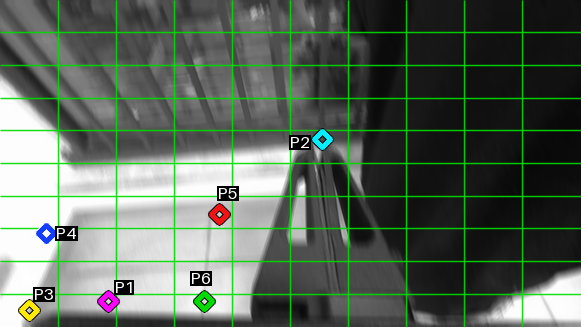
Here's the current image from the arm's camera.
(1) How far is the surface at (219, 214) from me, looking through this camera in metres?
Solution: Approximately 1.239 meters.
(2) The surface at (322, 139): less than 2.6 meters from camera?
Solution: Yes.
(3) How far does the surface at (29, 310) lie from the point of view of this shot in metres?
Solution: Approximately 1.012 meters.
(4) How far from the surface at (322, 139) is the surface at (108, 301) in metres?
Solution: Approximately 0.967 meters.
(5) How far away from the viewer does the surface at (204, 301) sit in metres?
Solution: Approximately 1.043 meters.
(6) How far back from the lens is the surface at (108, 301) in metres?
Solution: Approximately 1.056 meters.
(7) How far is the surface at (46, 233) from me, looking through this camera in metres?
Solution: Approximately 1.079 meters.
